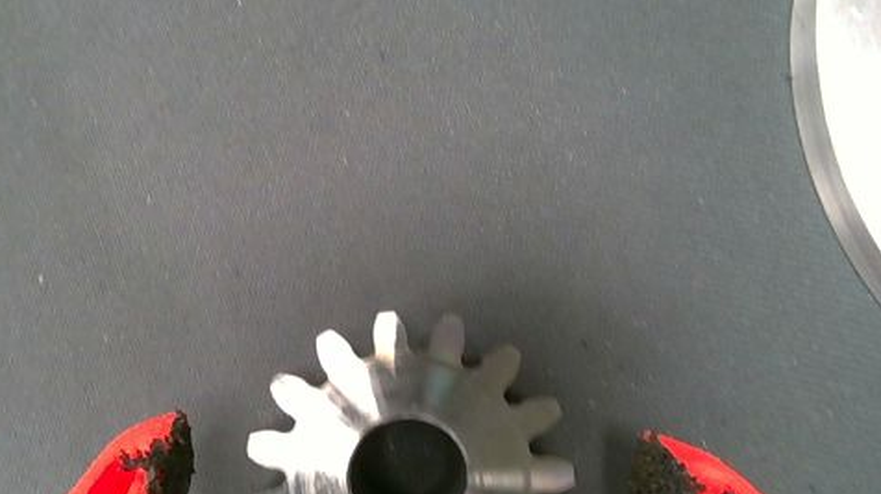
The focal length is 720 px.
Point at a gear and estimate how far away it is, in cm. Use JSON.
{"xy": [406, 459], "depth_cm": 10.1}
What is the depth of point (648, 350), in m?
0.116
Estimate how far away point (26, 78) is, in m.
0.124
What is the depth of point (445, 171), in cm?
12.1
